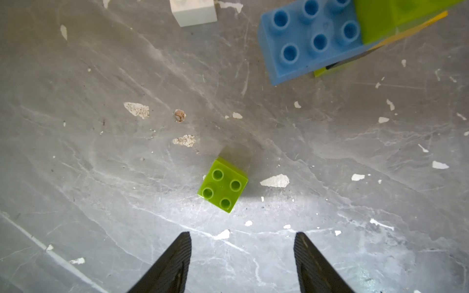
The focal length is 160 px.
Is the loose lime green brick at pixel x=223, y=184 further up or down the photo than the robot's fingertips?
Up.

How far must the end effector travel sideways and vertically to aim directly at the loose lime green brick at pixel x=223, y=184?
Left by 1.5 cm; up by 0.2 cm.

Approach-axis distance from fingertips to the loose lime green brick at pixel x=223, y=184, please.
4.4 cm.

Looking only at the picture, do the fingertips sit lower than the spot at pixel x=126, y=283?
No.

